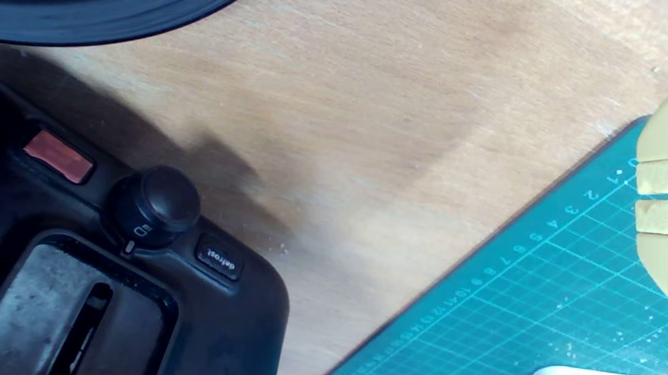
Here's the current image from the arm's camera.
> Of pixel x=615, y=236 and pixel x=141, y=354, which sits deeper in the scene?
Pixel x=615, y=236
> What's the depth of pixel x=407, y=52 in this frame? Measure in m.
0.253 m
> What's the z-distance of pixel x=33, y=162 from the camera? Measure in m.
0.238 m
